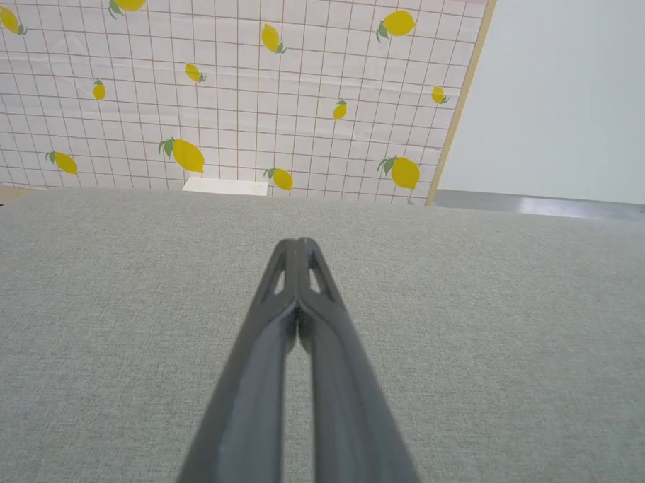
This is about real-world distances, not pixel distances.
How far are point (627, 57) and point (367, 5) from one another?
0.824 metres

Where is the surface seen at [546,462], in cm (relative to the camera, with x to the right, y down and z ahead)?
(12.7, 12.6, 21.0)

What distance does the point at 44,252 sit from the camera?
297 mm

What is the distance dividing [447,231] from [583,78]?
99.4 cm

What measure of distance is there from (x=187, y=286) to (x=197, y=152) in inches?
27.45

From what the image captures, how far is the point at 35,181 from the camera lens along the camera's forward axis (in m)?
0.872

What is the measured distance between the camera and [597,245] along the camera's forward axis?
0.434 m

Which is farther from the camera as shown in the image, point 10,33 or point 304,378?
point 10,33

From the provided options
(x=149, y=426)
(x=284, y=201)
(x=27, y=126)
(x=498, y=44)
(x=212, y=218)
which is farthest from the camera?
(x=498, y=44)

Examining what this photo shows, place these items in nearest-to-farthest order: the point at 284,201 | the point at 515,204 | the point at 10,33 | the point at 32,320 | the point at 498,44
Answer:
the point at 32,320, the point at 284,201, the point at 10,33, the point at 498,44, the point at 515,204

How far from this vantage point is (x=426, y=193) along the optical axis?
1.014 metres

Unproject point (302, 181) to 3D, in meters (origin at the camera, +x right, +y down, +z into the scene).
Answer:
(-0.057, -0.169, 0.956)

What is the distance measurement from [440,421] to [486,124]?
108.2cm

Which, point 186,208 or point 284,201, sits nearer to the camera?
point 186,208

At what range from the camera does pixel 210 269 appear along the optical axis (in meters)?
0.297

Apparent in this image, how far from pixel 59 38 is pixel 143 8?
21.2cm

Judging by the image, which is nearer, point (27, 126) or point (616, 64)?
point (27, 126)

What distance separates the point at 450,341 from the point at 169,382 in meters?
0.199

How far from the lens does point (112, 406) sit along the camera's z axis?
19.3cm

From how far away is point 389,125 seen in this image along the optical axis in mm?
890

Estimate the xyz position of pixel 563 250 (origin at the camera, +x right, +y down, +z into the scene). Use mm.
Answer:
(266, 10, 411)

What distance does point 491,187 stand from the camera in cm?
123.0

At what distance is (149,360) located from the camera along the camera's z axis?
22.0 cm
